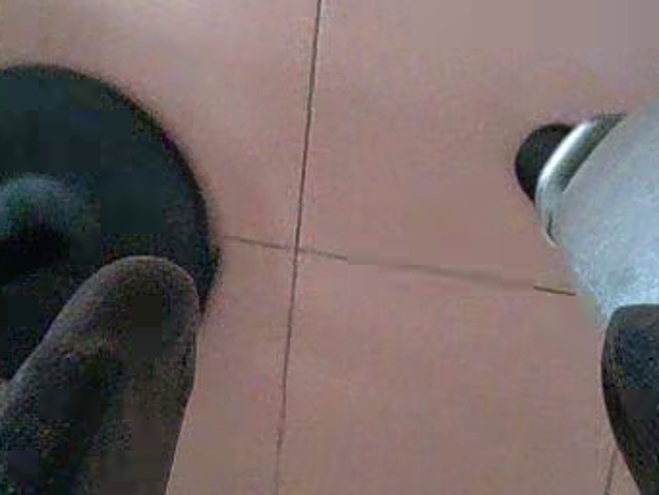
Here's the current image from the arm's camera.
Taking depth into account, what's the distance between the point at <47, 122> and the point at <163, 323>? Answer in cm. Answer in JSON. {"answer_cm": 65.2}
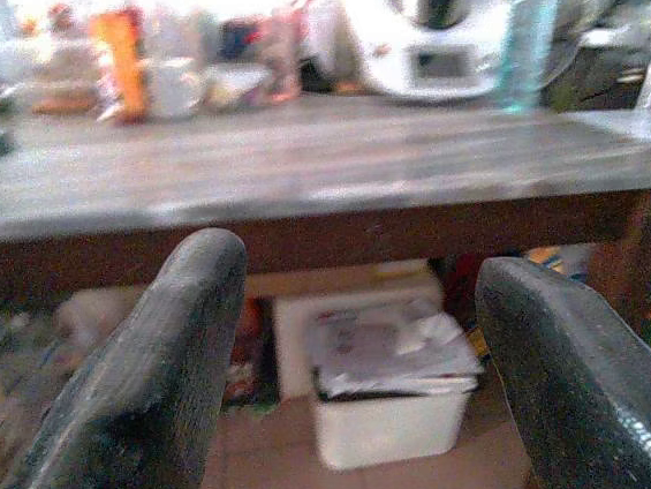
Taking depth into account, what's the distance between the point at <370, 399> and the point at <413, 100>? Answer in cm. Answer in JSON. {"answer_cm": 55.4}
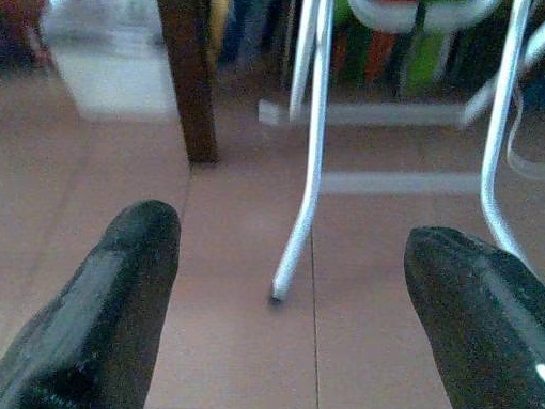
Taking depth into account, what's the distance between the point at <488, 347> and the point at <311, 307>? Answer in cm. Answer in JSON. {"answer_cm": 79.8}
